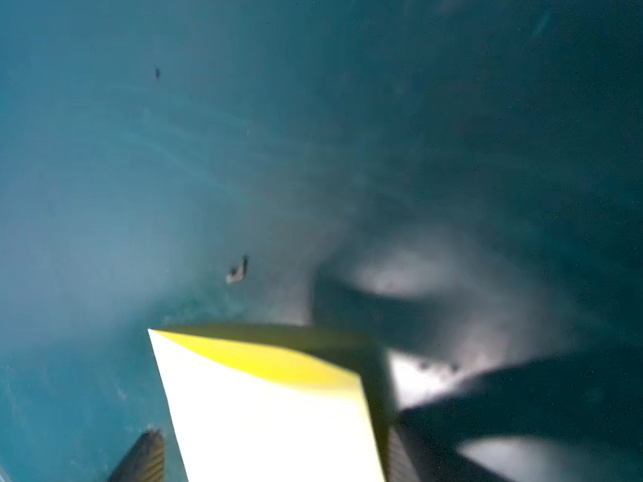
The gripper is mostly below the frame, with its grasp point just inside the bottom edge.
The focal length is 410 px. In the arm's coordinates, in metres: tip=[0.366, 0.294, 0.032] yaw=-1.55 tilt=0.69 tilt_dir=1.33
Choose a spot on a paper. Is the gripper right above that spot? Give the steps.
Paper: at (282, 481)
Going straight down, the gripper lands at: (298, 418)
Offset right in the image ≈ -0.007 m
Offset up in the image ≈ -0.027 m
Image right, in the arm's axes = (cos(yaw), sin(yaw)) = (cos(-1.55), sin(-1.55)) = (0.021, -1.000)
Image up, in the arm's axes = (-sin(yaw), cos(yaw)) = (1.000, 0.021)
Move = offset right × image right + offset up × image up = -0.007 × (0.021, -1.000) + (-0.027) × (1.000, 0.021) = (-0.027, 0.006) m
Target = tip + move = (0.366, 0.294) + (-0.027, 0.006) = (0.339, 0.300) m
Length of the move = √((-0.027)² + 0.006²) = 0.028 m
Lined up (within 0.02 m)? 0.028 ≥ 0.02, so no
